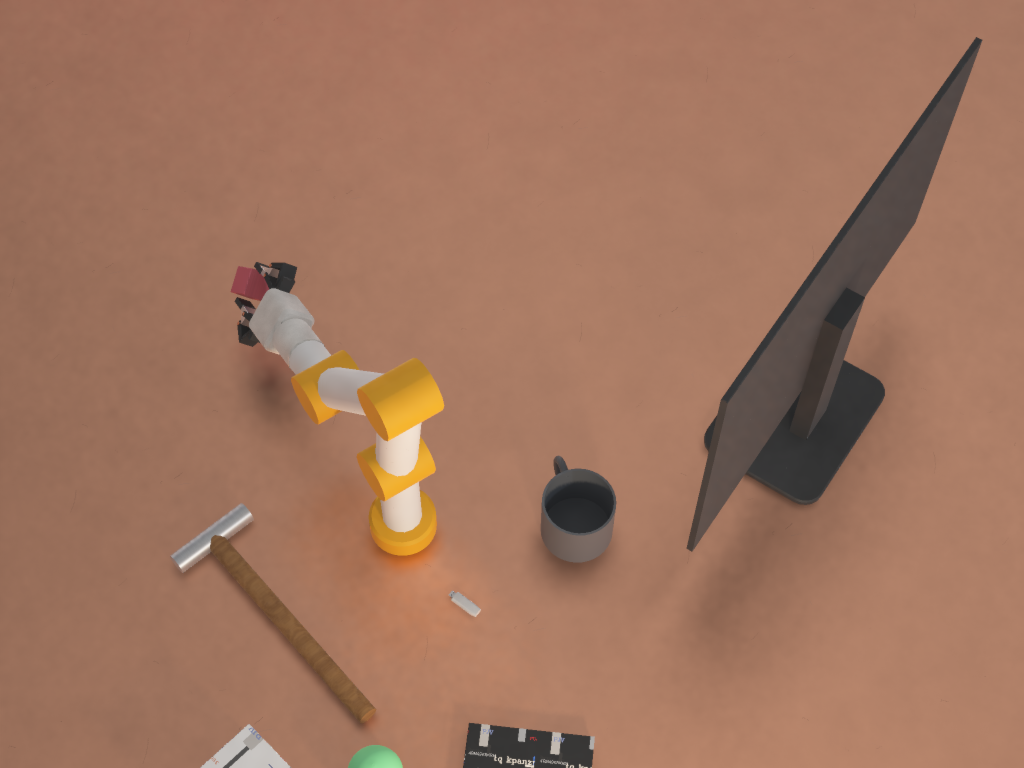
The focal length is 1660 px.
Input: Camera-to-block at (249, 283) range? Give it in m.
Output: 2.15
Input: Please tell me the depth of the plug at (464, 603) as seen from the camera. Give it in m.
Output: 2.04
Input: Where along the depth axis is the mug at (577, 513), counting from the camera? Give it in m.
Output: 2.11
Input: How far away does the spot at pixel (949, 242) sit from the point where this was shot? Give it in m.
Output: 2.33
